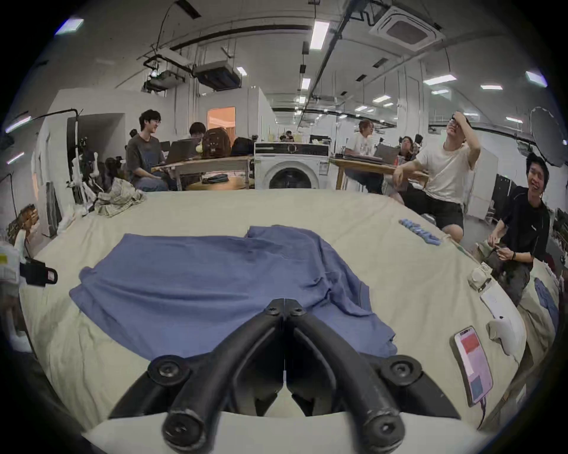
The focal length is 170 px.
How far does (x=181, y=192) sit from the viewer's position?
0.922 m

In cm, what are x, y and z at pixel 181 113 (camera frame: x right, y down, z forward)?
(-351.8, -390.7, 421.0)

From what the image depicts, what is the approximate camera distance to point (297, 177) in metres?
1.323

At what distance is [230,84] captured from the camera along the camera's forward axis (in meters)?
4.149

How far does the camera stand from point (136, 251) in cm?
34.4

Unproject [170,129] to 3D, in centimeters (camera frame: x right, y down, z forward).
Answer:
(-393.6, -338.3, 433.4)

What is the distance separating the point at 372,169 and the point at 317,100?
697.8cm

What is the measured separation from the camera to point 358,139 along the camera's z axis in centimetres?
190.8

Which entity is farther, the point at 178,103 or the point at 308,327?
the point at 178,103

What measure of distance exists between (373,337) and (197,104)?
718.2 centimetres

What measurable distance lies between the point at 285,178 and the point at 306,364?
1339mm

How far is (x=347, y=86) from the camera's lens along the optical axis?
5.354 meters

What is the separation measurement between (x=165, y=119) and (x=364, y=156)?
6.225 meters

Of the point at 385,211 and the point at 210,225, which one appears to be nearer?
the point at 210,225

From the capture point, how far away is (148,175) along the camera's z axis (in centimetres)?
129.2

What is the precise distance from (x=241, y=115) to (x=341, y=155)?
212.32 inches

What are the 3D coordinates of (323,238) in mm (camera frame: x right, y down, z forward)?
(108, 30, 449)

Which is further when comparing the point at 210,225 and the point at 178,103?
the point at 178,103

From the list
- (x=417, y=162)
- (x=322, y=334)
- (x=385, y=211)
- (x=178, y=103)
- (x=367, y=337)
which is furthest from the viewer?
(x=178, y=103)

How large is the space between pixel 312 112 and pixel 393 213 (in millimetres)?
7497

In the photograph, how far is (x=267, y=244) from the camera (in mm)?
377

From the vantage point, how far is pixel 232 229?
18.97 inches

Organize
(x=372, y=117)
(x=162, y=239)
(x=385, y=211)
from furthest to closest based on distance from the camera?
(x=372, y=117), (x=385, y=211), (x=162, y=239)
